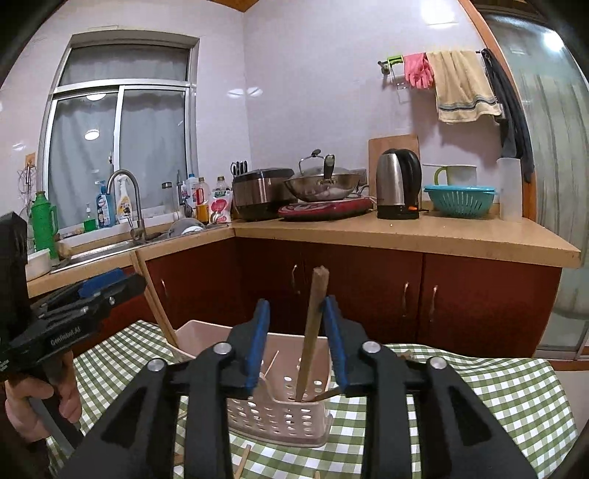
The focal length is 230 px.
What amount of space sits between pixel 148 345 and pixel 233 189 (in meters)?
0.794

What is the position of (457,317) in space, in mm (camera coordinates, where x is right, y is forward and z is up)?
(376, 413, -158)

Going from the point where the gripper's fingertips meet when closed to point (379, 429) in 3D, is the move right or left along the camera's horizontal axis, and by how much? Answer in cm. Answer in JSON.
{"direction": "right", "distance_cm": 2.1}

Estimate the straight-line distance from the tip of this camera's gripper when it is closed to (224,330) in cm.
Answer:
16.6

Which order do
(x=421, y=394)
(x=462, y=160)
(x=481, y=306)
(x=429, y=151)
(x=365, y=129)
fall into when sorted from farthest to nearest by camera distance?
(x=365, y=129)
(x=429, y=151)
(x=462, y=160)
(x=481, y=306)
(x=421, y=394)

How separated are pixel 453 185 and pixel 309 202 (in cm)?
55.6

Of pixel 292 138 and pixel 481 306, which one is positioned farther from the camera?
pixel 292 138

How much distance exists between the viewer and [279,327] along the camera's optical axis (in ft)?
2.862

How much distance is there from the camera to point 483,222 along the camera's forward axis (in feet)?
1.634

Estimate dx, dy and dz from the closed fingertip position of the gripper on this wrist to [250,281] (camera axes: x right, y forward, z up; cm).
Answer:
(-19.1, 79.9, -9.7)

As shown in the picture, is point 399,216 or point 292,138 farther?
point 292,138

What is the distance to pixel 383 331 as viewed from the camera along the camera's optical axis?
558 mm

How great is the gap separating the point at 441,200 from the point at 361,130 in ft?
1.922

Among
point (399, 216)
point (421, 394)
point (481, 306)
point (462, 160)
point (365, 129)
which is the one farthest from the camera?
point (365, 129)

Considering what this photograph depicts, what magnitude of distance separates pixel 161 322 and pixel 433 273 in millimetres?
515

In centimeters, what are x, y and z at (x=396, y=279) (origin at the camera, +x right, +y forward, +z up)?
(24.2, 50.6, -7.3)

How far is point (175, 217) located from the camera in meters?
1.140

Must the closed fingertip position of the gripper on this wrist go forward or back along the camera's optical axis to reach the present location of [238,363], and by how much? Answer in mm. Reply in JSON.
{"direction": "back", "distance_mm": 56}

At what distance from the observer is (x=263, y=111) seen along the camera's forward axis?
4.582 feet

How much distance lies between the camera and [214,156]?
1373 millimetres

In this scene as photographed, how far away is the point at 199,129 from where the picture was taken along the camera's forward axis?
1.263 metres

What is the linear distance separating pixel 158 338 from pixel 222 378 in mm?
527

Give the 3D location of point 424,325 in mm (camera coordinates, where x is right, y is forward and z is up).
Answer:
(319, 473, -189)

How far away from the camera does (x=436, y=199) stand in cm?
65.4

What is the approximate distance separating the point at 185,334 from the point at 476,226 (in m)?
0.679

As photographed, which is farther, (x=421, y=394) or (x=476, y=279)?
(x=476, y=279)

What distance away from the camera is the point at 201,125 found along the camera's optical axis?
126.8 centimetres
